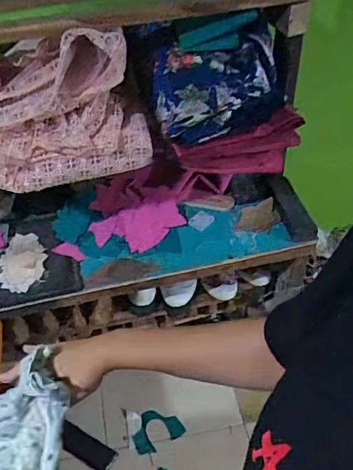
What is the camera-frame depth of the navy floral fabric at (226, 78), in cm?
79.4
